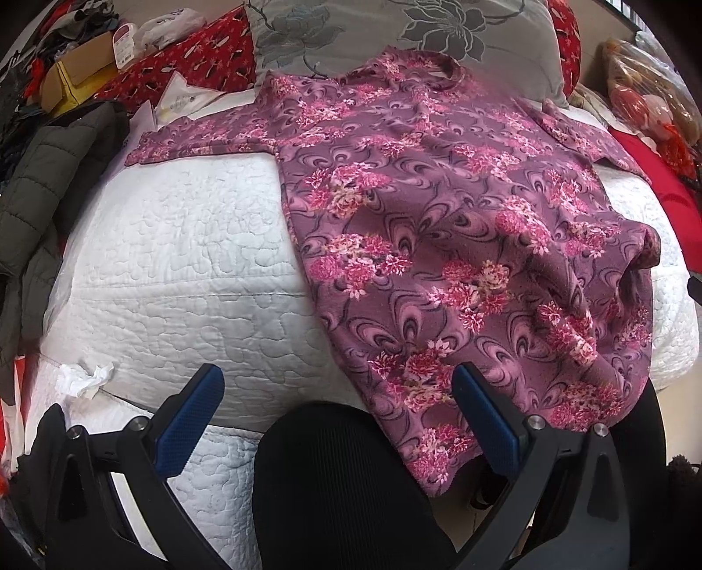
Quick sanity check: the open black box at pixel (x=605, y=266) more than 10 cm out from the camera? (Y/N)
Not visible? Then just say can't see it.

can't see it

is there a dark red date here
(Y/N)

N

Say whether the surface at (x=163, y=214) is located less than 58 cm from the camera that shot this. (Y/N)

Y

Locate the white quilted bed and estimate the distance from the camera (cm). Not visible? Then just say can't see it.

(x=184, y=246), 22.9 cm

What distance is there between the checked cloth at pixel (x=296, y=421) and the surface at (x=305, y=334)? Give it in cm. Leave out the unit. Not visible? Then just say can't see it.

can't see it

